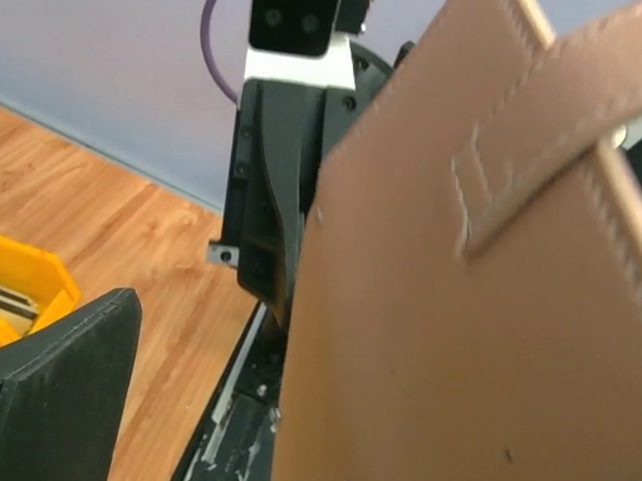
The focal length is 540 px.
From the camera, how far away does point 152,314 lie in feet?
2.371

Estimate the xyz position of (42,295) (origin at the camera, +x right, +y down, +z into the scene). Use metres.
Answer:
(-0.348, 0.069, 0.650)

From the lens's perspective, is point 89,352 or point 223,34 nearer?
point 89,352

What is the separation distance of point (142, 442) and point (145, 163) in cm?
57.7

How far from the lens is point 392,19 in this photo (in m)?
0.787

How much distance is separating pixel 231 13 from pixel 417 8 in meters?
0.282

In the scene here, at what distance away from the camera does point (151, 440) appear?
599 mm

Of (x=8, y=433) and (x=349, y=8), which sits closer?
(x=8, y=433)

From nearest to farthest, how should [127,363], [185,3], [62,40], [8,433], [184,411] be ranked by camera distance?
[8,433] < [127,363] < [184,411] < [185,3] < [62,40]

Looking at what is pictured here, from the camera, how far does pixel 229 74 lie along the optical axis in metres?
0.883

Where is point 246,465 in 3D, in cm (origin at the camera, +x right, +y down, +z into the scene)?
(-8.6, 25.8, 62.5)

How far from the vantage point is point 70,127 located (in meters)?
0.998

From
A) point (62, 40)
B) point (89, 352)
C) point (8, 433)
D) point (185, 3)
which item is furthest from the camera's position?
point (62, 40)

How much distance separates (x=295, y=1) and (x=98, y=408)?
205mm

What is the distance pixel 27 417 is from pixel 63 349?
15 mm

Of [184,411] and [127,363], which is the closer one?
[127,363]

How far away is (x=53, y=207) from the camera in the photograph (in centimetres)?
78.9

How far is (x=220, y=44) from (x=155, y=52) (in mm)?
118

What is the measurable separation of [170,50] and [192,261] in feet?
1.173

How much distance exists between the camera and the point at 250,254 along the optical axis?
25.6 cm

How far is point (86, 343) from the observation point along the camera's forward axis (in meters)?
0.108

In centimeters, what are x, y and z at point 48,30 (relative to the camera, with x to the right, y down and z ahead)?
(-47.8, -36.8, 89.7)

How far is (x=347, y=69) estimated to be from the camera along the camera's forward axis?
277 millimetres
